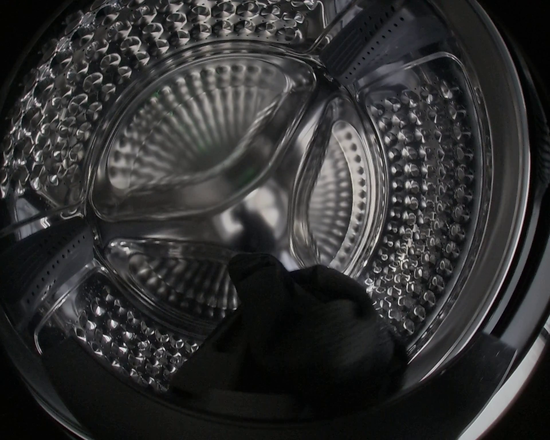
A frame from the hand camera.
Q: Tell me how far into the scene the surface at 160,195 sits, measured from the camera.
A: 159 millimetres
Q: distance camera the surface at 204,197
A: 170 millimetres
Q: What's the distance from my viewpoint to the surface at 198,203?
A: 170 millimetres
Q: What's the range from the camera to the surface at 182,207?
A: 166 millimetres
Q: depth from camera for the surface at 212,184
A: 168 millimetres
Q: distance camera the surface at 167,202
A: 162 millimetres
